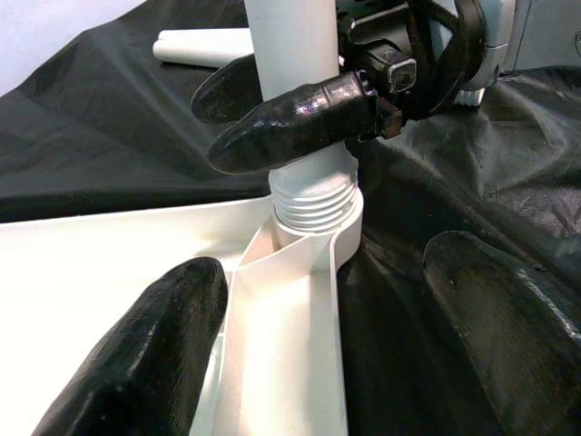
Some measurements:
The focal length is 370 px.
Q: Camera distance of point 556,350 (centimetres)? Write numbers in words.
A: six centimetres
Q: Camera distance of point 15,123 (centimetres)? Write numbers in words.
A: thirty-seven centimetres
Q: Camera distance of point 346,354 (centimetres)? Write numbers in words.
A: eighteen centimetres
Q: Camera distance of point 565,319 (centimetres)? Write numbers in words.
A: six centimetres
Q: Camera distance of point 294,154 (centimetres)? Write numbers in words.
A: fourteen centimetres
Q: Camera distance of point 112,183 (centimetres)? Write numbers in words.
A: twenty-seven centimetres
